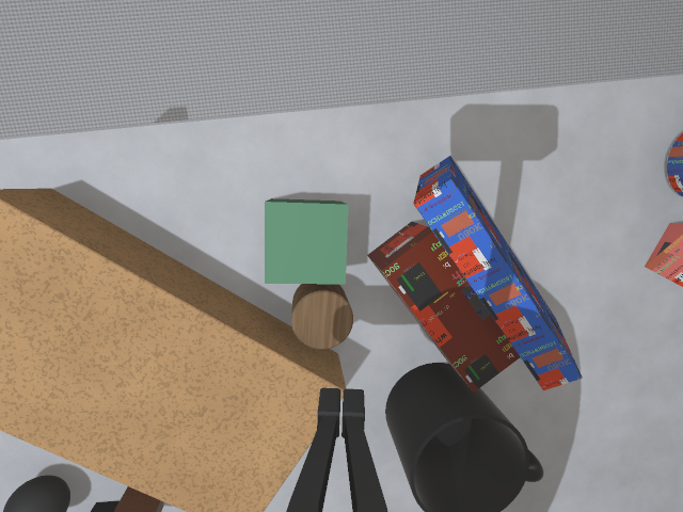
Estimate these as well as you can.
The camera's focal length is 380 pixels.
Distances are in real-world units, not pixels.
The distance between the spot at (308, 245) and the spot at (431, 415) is 16 cm.
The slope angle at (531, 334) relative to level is 25 deg.
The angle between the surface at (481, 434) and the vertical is 0 deg.
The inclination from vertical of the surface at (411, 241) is 1 deg.
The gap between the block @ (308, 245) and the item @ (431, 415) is 12 cm.
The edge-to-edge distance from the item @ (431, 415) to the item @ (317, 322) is 8 cm.
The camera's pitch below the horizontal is 78 deg.
